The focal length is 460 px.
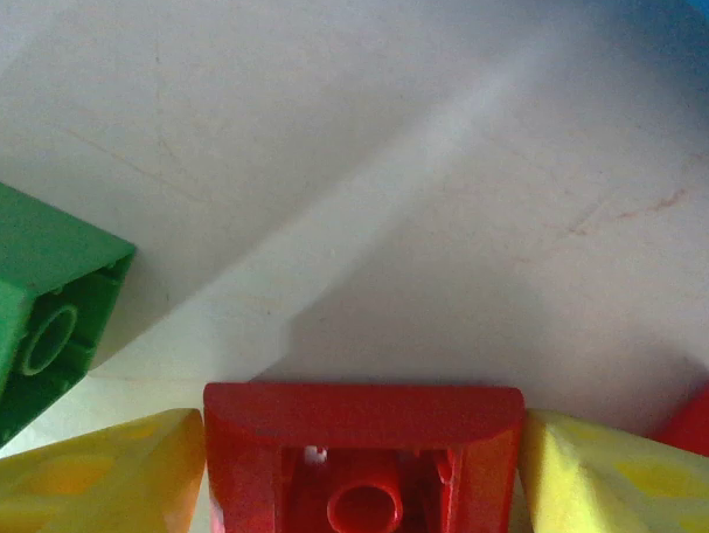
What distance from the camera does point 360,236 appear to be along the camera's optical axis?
90 millimetres

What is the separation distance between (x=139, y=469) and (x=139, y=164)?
53 mm

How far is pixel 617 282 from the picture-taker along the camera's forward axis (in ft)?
0.304

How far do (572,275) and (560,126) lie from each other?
0.096 ft

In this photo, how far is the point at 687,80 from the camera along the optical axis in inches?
3.28

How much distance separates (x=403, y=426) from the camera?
83 mm

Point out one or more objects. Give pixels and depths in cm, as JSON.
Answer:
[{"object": "red brick", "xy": [365, 420], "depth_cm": 8.4}]

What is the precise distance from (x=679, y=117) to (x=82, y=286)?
113 millimetres

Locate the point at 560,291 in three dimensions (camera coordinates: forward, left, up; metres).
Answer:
(0.093, -0.042, -0.005)

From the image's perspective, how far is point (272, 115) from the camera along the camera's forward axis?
84mm

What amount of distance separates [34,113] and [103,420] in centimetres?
6.3

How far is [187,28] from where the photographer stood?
80 mm

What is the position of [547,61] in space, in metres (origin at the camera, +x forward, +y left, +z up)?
(0.082, -0.035, 0.037)

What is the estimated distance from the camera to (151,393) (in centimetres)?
9.7

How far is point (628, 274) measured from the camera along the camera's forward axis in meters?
0.092

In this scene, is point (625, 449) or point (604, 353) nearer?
point (625, 449)
